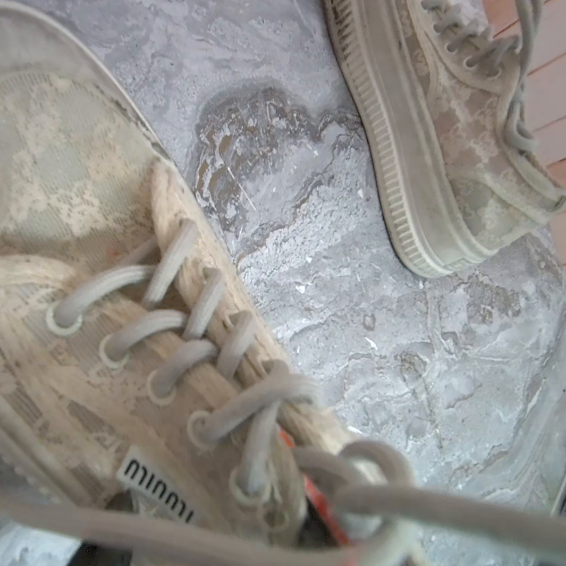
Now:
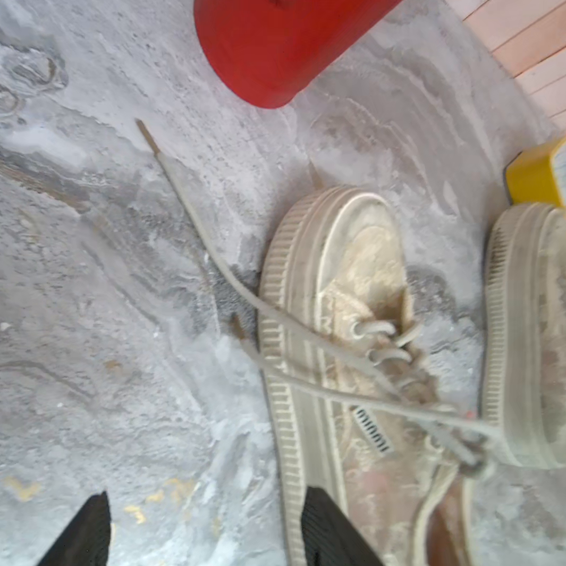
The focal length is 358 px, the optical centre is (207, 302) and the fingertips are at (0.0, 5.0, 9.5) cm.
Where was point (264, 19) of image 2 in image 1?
out of view
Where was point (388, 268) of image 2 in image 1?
[102, 143]
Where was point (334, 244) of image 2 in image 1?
out of view
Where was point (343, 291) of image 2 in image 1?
out of view
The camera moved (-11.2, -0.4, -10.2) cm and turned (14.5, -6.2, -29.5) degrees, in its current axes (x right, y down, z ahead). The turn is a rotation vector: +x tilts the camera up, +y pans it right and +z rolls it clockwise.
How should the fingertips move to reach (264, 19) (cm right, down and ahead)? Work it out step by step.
Match in image 1: out of view, so can't triangulate
Estimated depth ≈ 18.9 cm
Right of the camera ≈ 3.1 cm
Down from the camera ≈ -14.0 cm
Offset = (right, down, depth) - fingertips = (3.1, -14.0, 18.9) - (0.0, 5.0, 9.5) = (3.1, -19.0, 9.4) cm
Between the fingers? no
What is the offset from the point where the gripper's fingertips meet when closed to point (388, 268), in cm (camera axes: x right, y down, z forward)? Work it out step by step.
Match in image 1: (102, 143)
Lens distortion: small
With the camera's turn undone = (102, 143) rotated by (-14.5, 6.2, 29.5) degrees = (209, 222)
Parallax in x = 209 - 388 = -179 px
Pixels from centre = 209 - 207 = 2 px
Depth = (focal length × move right - pixels from centre × move ahead) / parallax = (358 × (-11.2) - 2 × (-10.2)) / (-179) = (-4009.6 - (-20.4)) / (-179) = -3989.2 / (-179) = 22.3 cm
Right of the camera = (x - centre x) × depth / focal length = (388 - 207) × 22.3 / 358 = 11.3 cm
Down from the camera = (y - centre y) × depth / focal length = (268 - 302) × 22.3 / 358 = -2.1 cm
Offset = (right, down, depth) - fingertips = (11.3, -2.1, 22.3) - (0.0, 5.0, 9.5) = (11.3, -7.1, 12.8) cm
Between the fingers? no
